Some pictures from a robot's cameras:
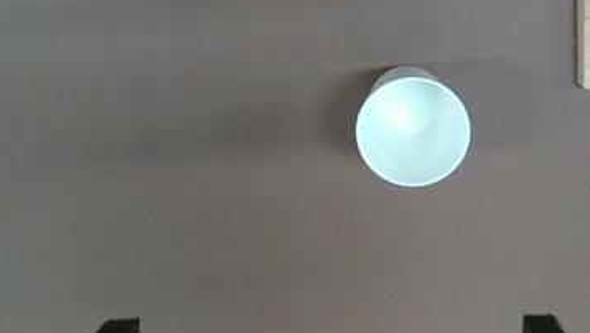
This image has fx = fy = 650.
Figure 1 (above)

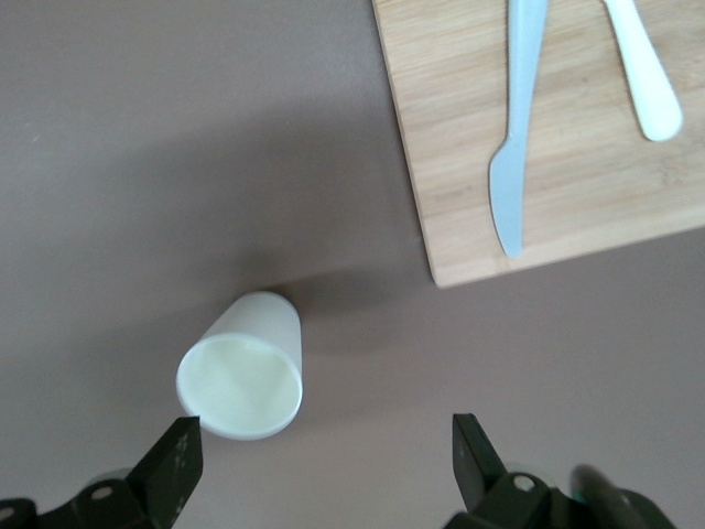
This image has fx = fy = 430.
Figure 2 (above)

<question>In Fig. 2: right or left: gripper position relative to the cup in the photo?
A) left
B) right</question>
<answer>B</answer>
